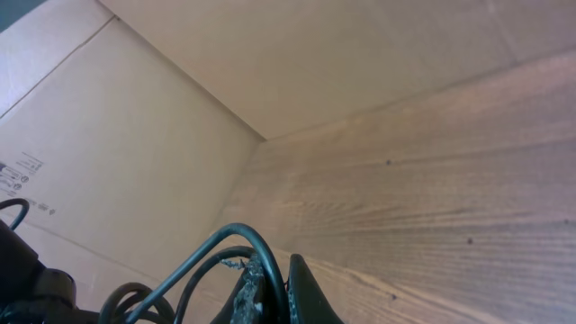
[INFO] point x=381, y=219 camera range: 19.2 in
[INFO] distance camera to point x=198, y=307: 31.1 in
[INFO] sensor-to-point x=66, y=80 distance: 34.6 in
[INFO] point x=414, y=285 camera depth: 15.1 in
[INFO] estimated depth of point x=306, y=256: 22.7 in
